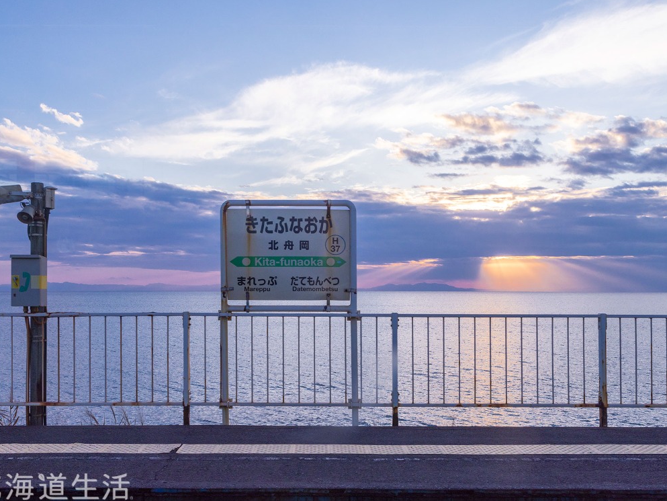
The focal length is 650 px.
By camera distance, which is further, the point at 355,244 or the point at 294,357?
the point at 294,357

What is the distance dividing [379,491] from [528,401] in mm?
25584

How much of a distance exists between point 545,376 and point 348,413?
50.6 ft

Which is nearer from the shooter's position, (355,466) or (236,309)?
(355,466)

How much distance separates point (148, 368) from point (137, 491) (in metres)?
43.3

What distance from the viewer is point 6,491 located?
15.8ft

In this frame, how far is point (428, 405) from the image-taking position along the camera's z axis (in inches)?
318

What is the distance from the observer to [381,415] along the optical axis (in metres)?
23.6

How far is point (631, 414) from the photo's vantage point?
23941mm

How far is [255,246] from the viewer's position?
8.64 m

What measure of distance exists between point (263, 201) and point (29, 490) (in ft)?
15.3

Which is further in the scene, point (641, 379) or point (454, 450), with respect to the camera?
point (641, 379)

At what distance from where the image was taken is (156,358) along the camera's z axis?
5246 cm

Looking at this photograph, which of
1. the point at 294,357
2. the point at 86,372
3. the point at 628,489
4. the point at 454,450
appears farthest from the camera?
the point at 294,357

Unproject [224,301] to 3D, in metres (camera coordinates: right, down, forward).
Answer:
(-1.43, 0.67, 8.50)

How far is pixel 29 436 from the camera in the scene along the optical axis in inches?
268

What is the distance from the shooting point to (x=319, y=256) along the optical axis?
8.61 metres

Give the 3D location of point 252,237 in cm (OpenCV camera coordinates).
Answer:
(-108, -17, 865)

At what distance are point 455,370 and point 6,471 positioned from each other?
122 ft

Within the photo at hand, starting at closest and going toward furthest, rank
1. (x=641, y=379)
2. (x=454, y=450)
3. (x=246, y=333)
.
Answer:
(x=454, y=450) < (x=641, y=379) < (x=246, y=333)

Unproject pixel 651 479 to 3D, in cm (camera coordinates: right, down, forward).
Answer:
(247, 178, 492)

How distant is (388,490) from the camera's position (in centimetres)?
472

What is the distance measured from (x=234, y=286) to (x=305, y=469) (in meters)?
3.65
